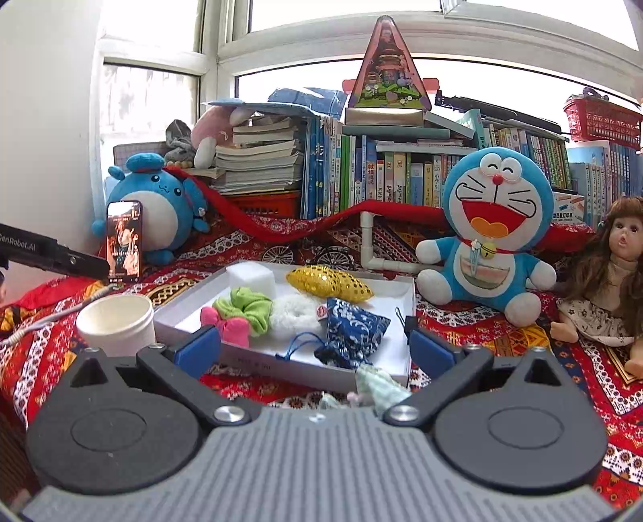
[request] The surface at (561, 332) is less than 71 centimeters from camera, true? Return JSON.
[reply] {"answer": true}
[request] How far would I have to move to get from the surface at (295, 102) to the surface at (349, 140) in a straight line, in centimetres? Return JSON.
[reply] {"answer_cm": 27.6}
[request] What's the depth to the surface at (295, 102), in centimetres? Return JSON.
[reply] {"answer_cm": 73.8}
[request] Which sits in front relative to the camera, the surface at (429, 284) or the surface at (279, 274)? Return JSON.
[reply] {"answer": "surface at (429, 284)"}
[request] Give the depth of the surface at (509, 206) relative to the camera. Use centimetres. Return JSON.
[reply] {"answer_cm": 33.5}
[request] Please report the distance between the lens and the surface at (349, 140). Use centimetres. Return JSON.
[reply] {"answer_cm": 57.3}
[request] Determine the distance from the surface at (279, 274) to the surface at (480, 71). Use centimetres. Return JSON.
[reply] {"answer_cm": 71.1}
